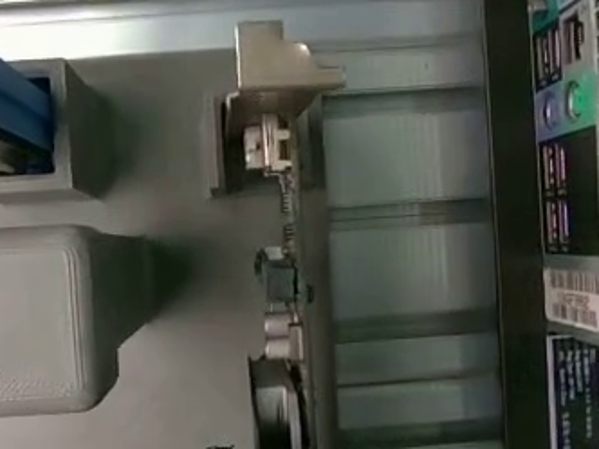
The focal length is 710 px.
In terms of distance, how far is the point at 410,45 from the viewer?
0.252 metres

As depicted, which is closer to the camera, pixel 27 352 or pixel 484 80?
pixel 27 352

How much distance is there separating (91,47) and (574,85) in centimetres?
15.6

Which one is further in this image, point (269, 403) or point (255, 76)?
point (269, 403)

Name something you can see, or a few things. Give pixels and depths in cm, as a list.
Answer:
- gpu (284,404): 17.0 cm

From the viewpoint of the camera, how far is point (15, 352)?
101mm

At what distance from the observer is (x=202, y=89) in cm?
24.4

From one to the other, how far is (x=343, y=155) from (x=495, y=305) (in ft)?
0.245

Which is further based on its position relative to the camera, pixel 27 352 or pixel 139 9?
pixel 139 9

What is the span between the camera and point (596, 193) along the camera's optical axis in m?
0.204

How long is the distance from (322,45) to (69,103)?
0.301 feet

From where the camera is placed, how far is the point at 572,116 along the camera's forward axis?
0.216 metres

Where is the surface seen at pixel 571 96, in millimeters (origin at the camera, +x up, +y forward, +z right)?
(37, 216, 79)

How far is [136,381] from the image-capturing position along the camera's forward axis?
0.240 m

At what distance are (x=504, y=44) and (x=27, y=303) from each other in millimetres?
186

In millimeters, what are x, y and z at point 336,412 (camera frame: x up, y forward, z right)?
(-67, 250, 13)

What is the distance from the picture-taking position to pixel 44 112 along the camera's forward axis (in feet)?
0.638

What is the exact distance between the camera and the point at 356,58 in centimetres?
25.1
